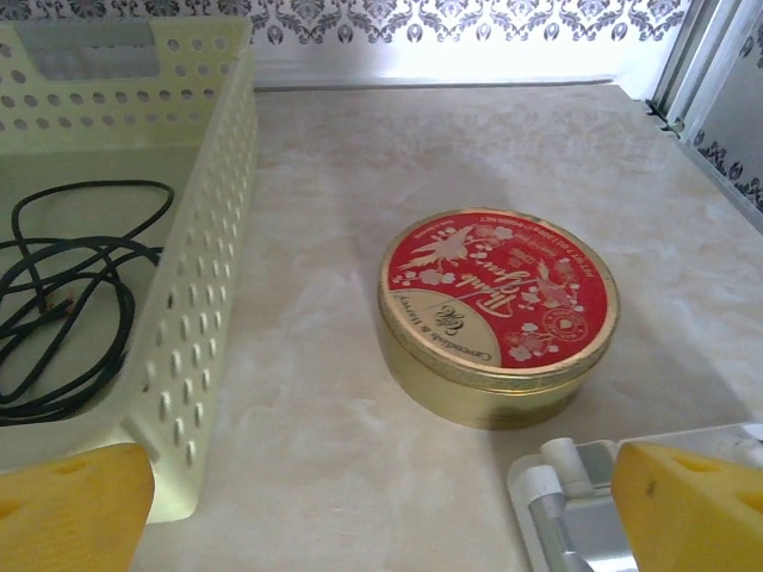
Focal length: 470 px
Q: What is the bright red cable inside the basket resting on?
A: The cable is black, not red; it rests on the basket's floor.
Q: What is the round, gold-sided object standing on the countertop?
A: It is a round metal tin with a decorated lid.
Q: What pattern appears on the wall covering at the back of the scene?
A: The wall covering has a dark, ornate floral pattern on a white background.
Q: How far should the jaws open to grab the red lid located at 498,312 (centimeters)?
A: about 9.2 centimeters
